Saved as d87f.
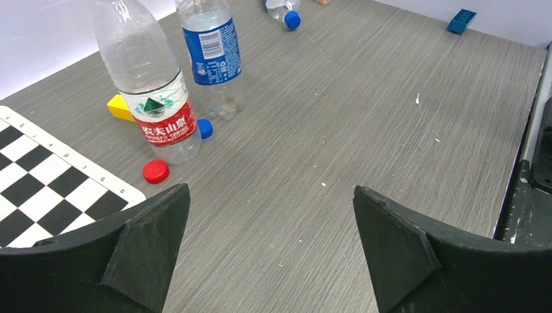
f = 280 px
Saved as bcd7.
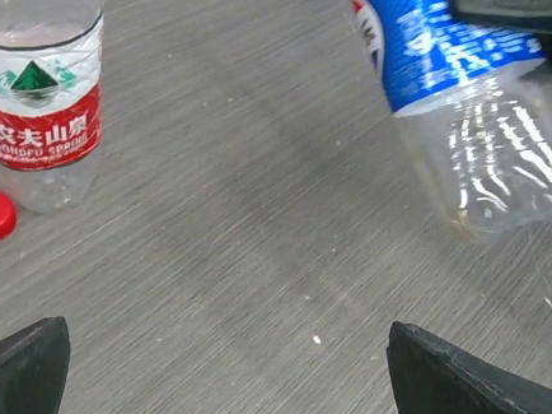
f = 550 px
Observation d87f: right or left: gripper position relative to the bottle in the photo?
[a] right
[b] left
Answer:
[a]
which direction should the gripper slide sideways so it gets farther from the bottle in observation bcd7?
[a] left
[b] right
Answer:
[b]
